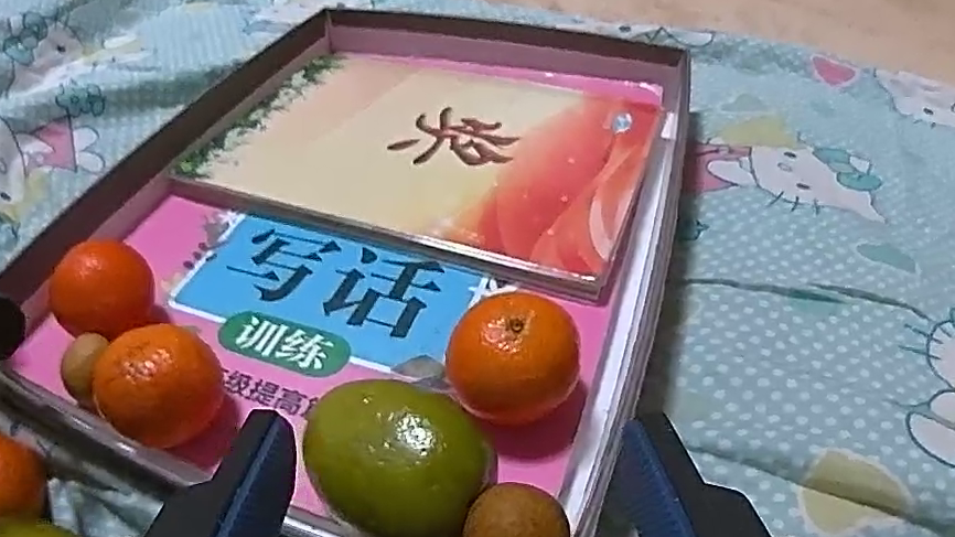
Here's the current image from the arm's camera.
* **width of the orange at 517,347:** 3.8 cm
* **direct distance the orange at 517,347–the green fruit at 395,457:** 4.8 cm
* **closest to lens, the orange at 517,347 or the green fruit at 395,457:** The green fruit
